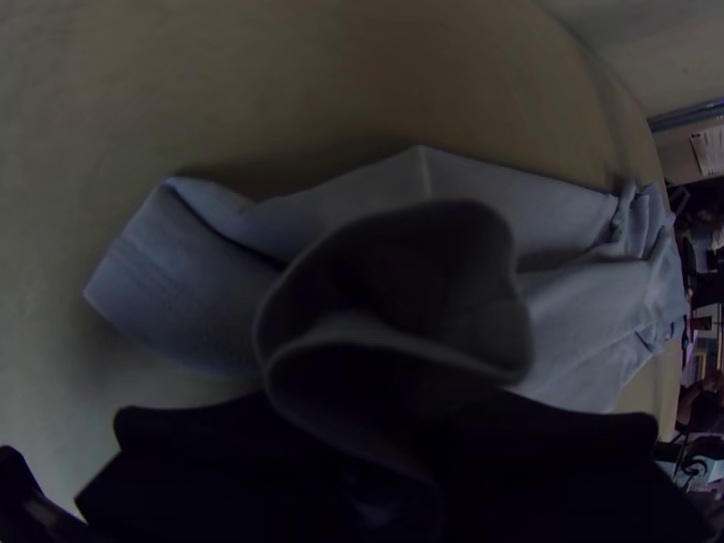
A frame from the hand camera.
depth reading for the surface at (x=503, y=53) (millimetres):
211
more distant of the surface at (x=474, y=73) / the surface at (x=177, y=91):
surface at (x=474, y=73)
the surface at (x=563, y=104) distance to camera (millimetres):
259
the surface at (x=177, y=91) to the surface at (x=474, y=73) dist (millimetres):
168
